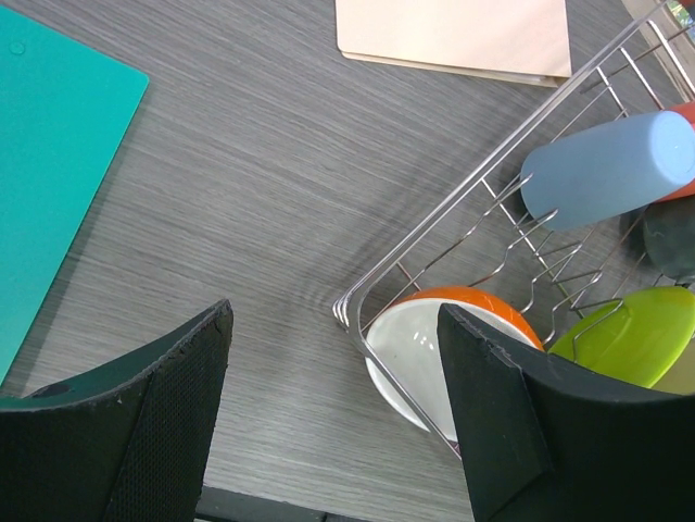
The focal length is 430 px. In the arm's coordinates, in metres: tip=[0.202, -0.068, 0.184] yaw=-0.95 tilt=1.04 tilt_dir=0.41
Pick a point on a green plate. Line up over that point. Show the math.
Green plate: at (633, 347)
Where the gripper would land: (262, 318)
Error right in the picture ≈ 0.204 m
Error up in the picture ≈ -0.019 m
Picture right, in the arm's axes = (cos(yaw), sin(yaw)) = (cos(-0.95), sin(-0.95)) = (0.582, -0.813)
Picture up, in the arm's axes = (-sin(yaw), cos(yaw)) = (0.813, 0.582)
Move = error right × picture right + error up × picture up = 0.204 × (0.582, -0.813) + (-0.019) × (0.813, 0.582) = (0.103, -0.177) m
Goal = tip + move = (0.202, -0.068) + (0.103, -0.177) = (0.305, -0.245) m
Length of the move = √(0.103² + (-0.177)²) = 0.205 m
Lined up before moving (within 0.02 m)? 0.205 ≥ 0.02, so no
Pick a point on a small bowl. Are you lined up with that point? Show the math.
Small bowl: at (402, 336)
Where the gripper would land: (262, 318)
Error right in the picture ≈ 0.085 m
Error up in the picture ≈ -0.012 m
Picture right, in the arm's axes = (cos(yaw), sin(yaw)) = (cos(-0.95), sin(-0.95)) = (0.582, -0.813)
Picture up, in the arm's axes = (-sin(yaw), cos(yaw)) = (0.813, 0.582)
Move = error right × picture right + error up × picture up = 0.085 × (0.582, -0.813) + (-0.012) × (0.813, 0.582) = (0.040, -0.076) m
Goal = tip + move = (0.202, -0.068) + (0.040, -0.076) = (0.242, -0.144) m
Length of the move = √(0.040² + (-0.076)²) = 0.086 m
Lined up (within 0.02 m)? 0.086 ≥ 0.02, so no
